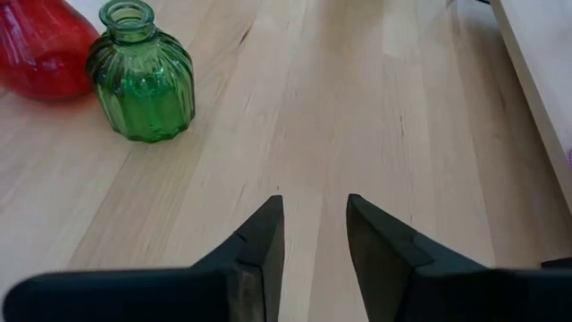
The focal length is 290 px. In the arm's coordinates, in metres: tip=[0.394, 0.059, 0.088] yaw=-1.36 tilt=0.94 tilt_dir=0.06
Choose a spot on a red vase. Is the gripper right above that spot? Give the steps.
Red vase: at (40, 49)
Where the gripper would land: (274, 267)
Offset right in the picture ~ -0.159 m
Offset up in the picture ~ 0.115 m
Picture right, in the arm's axes = (cos(yaw), sin(yaw)) = (cos(-1.36), sin(-1.36)) = (0.209, -0.978)
Picture up, in the arm's axes = (-sin(yaw), cos(yaw)) = (0.978, 0.209)
Move = offset right * picture right + offset up * picture up = -0.159 * (0.209, -0.978) + 0.115 * (0.978, 0.209) = (0.079, 0.180) m
New position = tip + move = (0.394, 0.059) + (0.079, 0.180) = (0.473, 0.239) m
Distance to move = sqrt(0.079**2 + 0.180**2) = 0.197 m
Lined up (within 0.02 m)? 0.197 >= 0.02, so no
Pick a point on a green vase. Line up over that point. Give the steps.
Green vase: at (142, 80)
Where the gripper would land: (274, 267)
Offset right in the picture ~ -0.091 m
Offset up in the picture ~ 0.091 m
Picture right, in the arm's axes = (cos(yaw), sin(yaw)) = (cos(-1.36), sin(-1.36)) = (0.209, -0.978)
Picture up, in the arm's axes = (-sin(yaw), cos(yaw)) = (0.978, 0.209)
Move = offset right * picture right + offset up * picture up = -0.091 * (0.209, -0.978) + 0.091 * (0.978, 0.209) = (0.070, 0.108) m
New position = tip + move = (0.394, 0.059) + (0.070, 0.108) = (0.464, 0.167) m
Distance to move = sqrt(0.070**2 + 0.108**2) = 0.129 m
Lined up already (within 0.02 m)? 0.129 >= 0.02, so no
